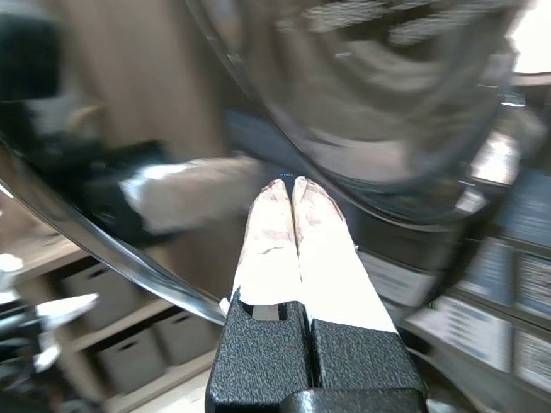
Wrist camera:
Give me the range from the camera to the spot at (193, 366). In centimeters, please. Around 199.7 cm.
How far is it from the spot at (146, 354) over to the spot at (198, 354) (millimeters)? Approximately 260 mm.
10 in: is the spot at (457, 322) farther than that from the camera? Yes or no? Yes
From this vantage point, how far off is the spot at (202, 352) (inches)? Approximately 80.6 in.
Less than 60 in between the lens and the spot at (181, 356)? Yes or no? No
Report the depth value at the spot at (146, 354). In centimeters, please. 191.2 cm, roughly.
